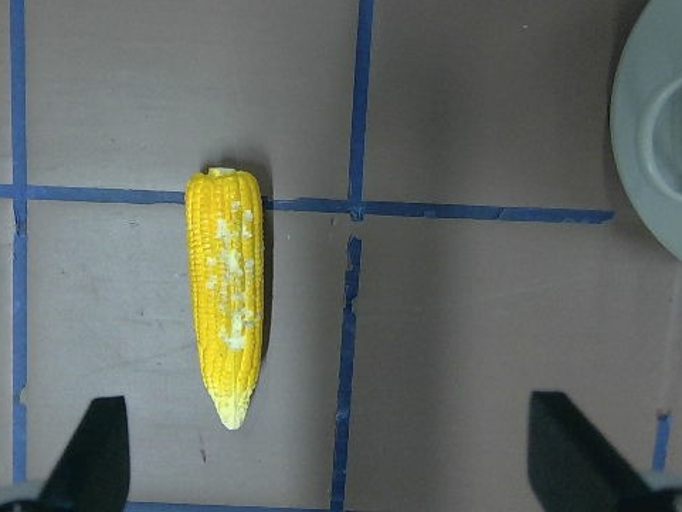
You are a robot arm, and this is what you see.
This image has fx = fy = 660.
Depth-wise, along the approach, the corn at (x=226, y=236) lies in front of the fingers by 0.26 m.
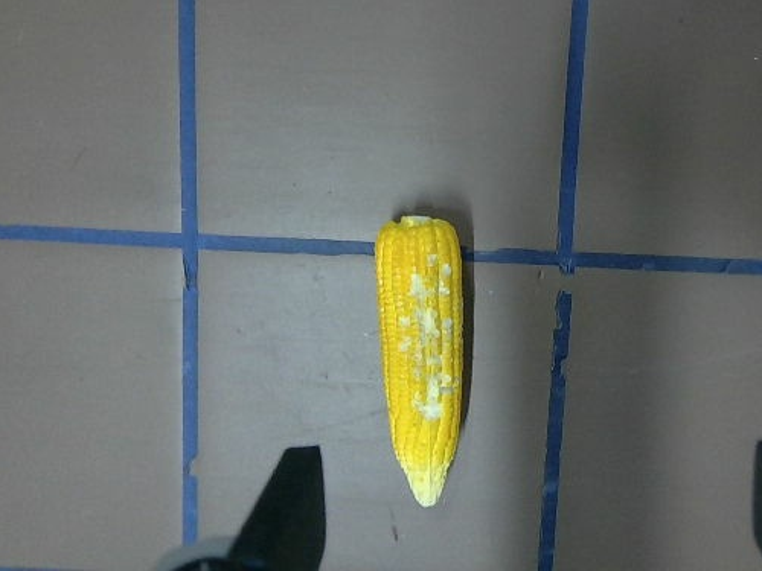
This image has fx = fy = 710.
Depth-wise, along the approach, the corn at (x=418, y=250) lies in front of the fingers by 0.24 m.
